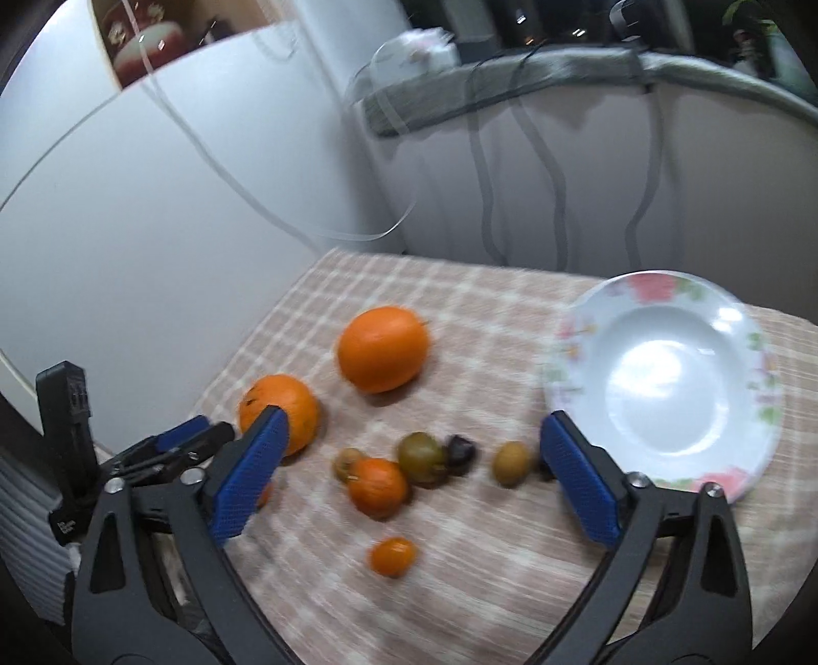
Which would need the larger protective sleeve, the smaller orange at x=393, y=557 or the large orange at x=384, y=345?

the large orange

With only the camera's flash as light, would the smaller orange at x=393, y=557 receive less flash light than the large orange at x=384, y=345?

no

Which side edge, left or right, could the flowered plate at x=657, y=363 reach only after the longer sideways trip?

left

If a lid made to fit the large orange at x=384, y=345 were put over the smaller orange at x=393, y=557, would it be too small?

no

